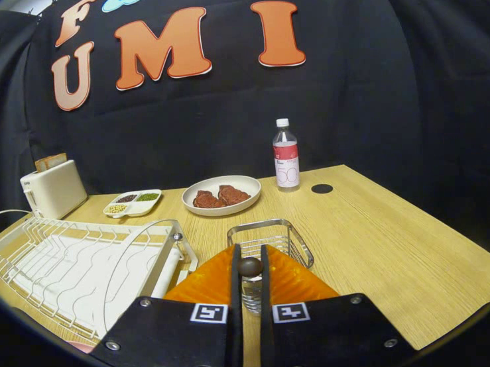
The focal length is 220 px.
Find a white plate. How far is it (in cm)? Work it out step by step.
Position in the image: (246, 184)
Edge pixels: (183, 202), (260, 189)
Apparent size = sqrt((260 - 183)**2 + (202 - 189)**2) = 78 px
Actual size ~ 18.2 cm
Depth = focal length * actual size / apparent size = 220 * 18.2 / 78 = 51.3 cm
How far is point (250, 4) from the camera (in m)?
0.54
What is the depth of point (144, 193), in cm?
55.8
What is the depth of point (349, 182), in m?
0.48
